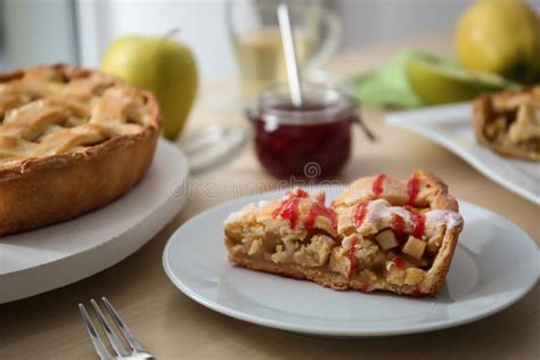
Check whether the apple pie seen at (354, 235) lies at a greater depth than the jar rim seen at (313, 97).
No.
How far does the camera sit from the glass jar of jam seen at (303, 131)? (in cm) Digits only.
93.0
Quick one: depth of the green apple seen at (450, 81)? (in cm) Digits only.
107.2
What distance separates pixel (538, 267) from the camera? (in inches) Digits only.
29.3
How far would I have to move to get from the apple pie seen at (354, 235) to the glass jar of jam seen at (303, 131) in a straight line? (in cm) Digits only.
19.9
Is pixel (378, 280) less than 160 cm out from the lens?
Yes.
